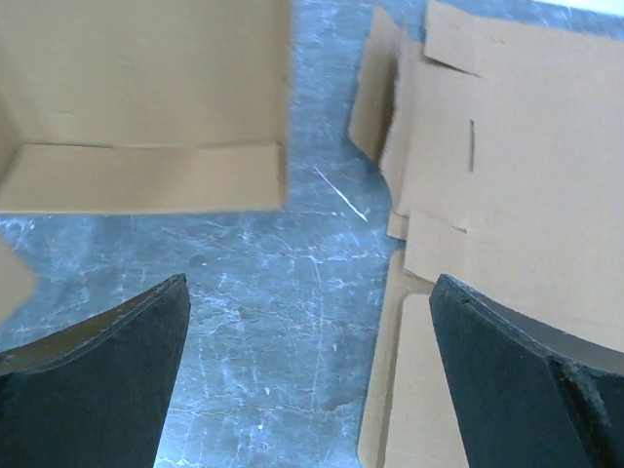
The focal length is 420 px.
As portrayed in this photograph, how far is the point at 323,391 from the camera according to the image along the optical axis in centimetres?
30.1

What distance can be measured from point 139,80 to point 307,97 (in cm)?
18.6

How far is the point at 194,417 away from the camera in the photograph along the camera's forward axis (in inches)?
11.41

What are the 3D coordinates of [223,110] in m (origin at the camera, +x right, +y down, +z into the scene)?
(-0.058, -0.081, 0.276)

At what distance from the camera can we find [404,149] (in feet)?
1.227

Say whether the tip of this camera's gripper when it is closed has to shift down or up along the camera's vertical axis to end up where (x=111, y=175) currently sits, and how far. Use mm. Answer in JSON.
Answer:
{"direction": "up", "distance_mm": 57}

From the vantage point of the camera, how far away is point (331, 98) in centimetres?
41.4

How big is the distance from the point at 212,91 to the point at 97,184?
0.329 feet

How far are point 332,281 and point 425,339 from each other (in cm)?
8.3

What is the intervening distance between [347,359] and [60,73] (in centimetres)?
27.0

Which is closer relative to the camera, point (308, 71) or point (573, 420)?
point (573, 420)

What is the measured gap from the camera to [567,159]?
0.392 metres

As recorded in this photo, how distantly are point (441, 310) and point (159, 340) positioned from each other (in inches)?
3.43

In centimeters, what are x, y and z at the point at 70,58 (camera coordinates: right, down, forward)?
(-14.6, -10.6, 25.5)

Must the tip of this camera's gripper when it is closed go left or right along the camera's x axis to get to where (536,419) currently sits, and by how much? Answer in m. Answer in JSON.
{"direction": "right", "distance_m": 0.043}

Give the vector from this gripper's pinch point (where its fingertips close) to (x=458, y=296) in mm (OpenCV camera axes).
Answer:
(43, 1, -29)

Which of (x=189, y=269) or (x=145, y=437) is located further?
(x=189, y=269)

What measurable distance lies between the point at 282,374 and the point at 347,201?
15.4cm

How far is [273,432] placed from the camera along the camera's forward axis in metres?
0.288

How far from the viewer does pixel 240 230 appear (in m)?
0.351

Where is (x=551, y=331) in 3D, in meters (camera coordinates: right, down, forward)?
(0.053, 0.022, 0.092)

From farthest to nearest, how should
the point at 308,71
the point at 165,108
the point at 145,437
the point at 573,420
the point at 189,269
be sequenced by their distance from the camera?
the point at 308,71, the point at 189,269, the point at 165,108, the point at 145,437, the point at 573,420

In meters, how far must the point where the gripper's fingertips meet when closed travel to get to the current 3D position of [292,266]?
0.191

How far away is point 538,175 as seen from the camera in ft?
1.254

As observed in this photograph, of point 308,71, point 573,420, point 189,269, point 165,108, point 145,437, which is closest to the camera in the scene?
point 573,420

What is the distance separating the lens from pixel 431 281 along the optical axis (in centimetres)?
32.0

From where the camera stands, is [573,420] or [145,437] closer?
[573,420]
